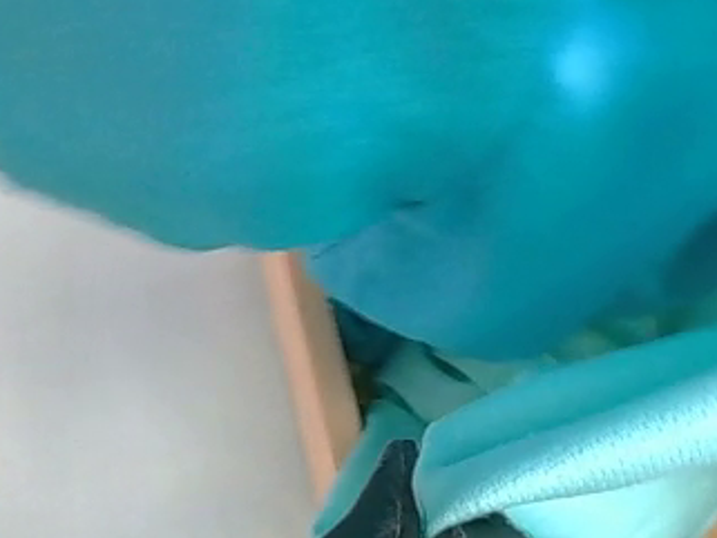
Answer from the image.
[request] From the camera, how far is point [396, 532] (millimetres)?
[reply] Point [396, 532] sits about 98 millimetres away.
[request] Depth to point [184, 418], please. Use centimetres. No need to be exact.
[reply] It's 40 centimetres away.
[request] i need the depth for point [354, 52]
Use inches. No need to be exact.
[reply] Maybe 5 inches.
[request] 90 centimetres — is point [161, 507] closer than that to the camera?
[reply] Yes
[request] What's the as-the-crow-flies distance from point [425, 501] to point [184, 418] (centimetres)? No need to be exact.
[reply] roughly 31 centimetres
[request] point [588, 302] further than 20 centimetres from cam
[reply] Yes
